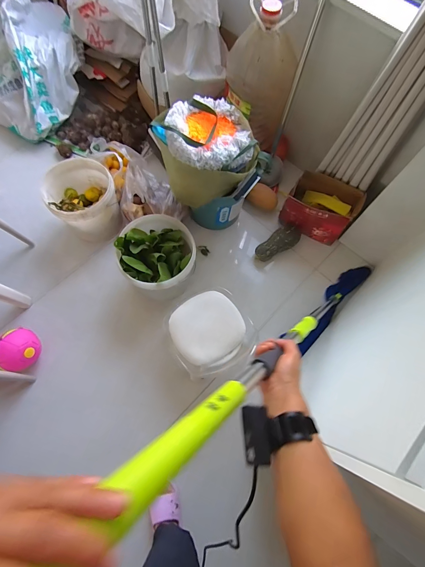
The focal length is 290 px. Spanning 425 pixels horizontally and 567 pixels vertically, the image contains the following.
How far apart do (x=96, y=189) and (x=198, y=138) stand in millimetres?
553

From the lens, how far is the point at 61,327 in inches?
46.52

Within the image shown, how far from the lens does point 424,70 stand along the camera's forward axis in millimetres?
758

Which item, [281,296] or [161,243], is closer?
[161,243]

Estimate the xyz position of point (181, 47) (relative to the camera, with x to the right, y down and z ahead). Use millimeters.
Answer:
(-119, -904, 1107)

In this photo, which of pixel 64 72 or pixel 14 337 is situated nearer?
pixel 14 337

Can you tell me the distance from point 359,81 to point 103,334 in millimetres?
1399

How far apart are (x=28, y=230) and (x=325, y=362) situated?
1483 millimetres

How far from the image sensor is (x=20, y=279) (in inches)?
48.04

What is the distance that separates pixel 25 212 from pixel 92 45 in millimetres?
842

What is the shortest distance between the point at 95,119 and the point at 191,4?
65.9 centimetres

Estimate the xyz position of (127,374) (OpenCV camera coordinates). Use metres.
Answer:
(-0.363, 0.385, 1.228)

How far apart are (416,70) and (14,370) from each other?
4.979 ft

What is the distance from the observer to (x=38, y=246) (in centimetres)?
122.3

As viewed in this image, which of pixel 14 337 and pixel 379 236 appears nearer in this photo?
pixel 14 337

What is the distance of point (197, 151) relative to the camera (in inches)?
34.76

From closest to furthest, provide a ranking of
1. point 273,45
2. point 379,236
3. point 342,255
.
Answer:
point 273,45, point 379,236, point 342,255

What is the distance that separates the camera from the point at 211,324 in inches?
39.24

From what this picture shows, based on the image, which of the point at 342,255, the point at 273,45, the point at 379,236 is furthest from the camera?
the point at 342,255

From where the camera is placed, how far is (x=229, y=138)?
918mm

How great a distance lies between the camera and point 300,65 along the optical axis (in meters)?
1.028

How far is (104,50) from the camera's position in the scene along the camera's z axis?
1.347 m

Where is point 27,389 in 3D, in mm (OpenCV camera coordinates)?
(-707, 405, 1101)
